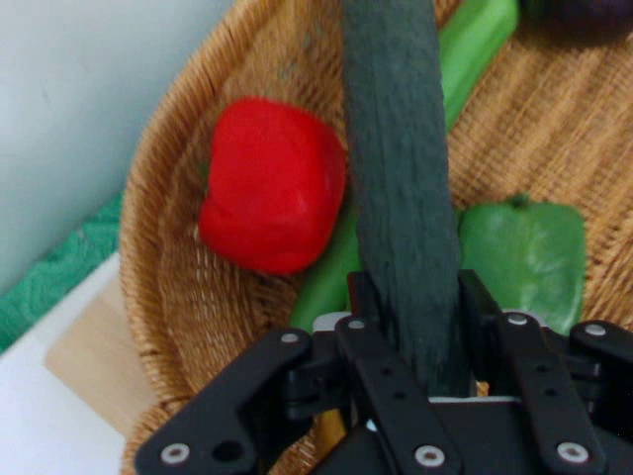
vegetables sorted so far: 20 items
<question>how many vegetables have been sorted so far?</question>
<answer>20 items</answer>
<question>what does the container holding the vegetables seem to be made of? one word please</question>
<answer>wicker</answer>
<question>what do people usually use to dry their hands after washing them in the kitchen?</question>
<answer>a towel</answer>
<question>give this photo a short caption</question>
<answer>gripper holding a cucumber over a basket</answer>
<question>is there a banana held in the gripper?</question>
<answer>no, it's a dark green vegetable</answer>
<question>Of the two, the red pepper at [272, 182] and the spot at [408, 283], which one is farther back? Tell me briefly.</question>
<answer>The red pepper at [272, 182] is more distant.</answer>
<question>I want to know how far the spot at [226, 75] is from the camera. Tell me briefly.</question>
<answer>Close to 299 mm.</answer>
